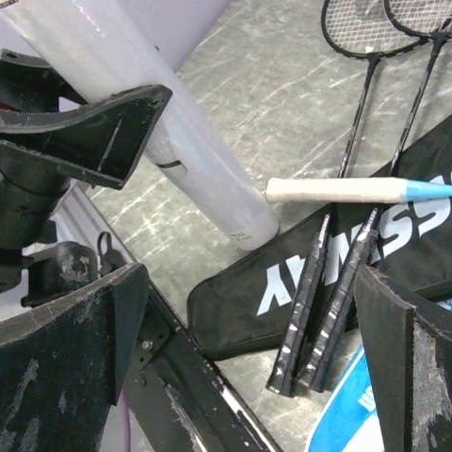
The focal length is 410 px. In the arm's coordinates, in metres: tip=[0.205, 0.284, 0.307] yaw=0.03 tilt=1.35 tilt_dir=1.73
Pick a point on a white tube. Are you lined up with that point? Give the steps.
White tube: pixel (83, 33)
Going straight down, the gripper lands at: (413, 360)
Error right in the image ≈ -0.118 m
Error up in the image ≈ 0.176 m
Image right, in the arm's axes = (cos(yaw), sin(yaw)) = (cos(0.03), sin(0.03)) = (1.000, 0.030)
Image up, in the arm's axes = (-sin(yaw), cos(yaw)) = (-0.030, 1.000)
Move = error right × image right + error up × image up = -0.118 × (1.000, 0.030) + 0.176 × (-0.030, 1.000) = (-0.123, 0.172) m
New position = tip + move = (0.205, 0.284) + (-0.123, 0.172) = (0.082, 0.456) m
Length of the move = √((-0.123)² + 0.172²) = 0.211 m
Lined up (within 0.02 m)? 0.211 ≥ 0.02, so no
